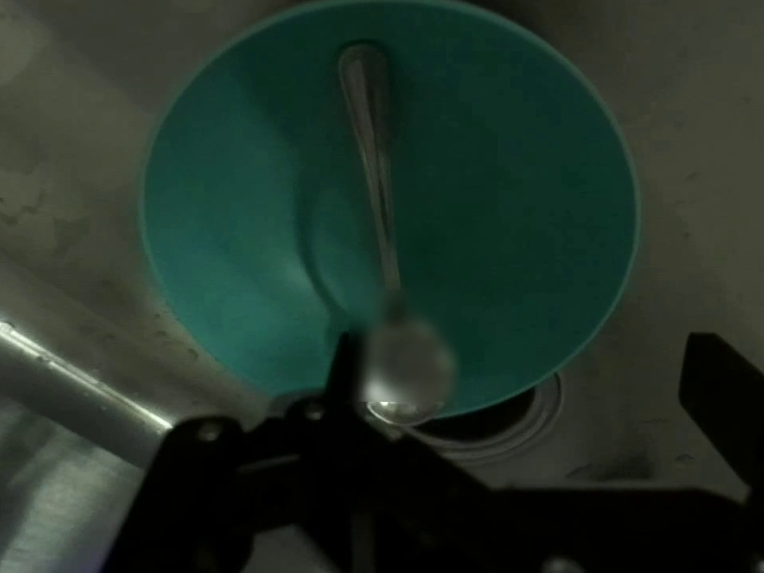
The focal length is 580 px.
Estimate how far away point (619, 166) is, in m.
0.183
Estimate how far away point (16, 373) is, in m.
0.281
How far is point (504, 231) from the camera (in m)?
0.255
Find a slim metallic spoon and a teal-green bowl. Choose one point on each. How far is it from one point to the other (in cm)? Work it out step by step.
Slim metallic spoon: at (376, 160), depth ≈ 22.9 cm
Teal-green bowl: at (520, 199), depth ≈ 23.9 cm
Gap in the image plane ≈ 6.0 cm
Depth gap = 23.9 - 22.9 = 1.0 cm
Total distance = sqrt(gap in the image plane^2 + depth gap^2) = sqrt(6.0^2 + 1.0^2) = 6.1 cm
